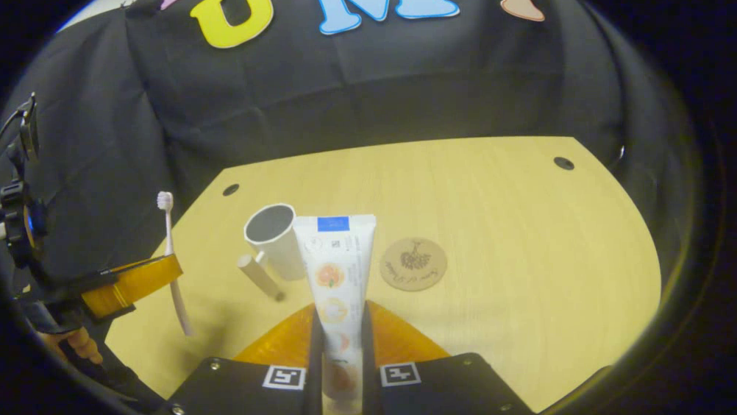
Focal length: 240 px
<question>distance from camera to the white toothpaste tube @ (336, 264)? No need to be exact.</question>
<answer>approx. 105 mm</answer>
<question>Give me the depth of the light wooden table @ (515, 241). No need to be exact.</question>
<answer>approx. 313 mm</answer>
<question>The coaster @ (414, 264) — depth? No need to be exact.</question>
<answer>approx. 320 mm</answer>
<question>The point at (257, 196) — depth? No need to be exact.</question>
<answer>approx. 537 mm</answer>
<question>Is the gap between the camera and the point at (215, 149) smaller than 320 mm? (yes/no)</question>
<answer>no</answer>
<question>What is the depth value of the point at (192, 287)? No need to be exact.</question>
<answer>approx. 326 mm</answer>
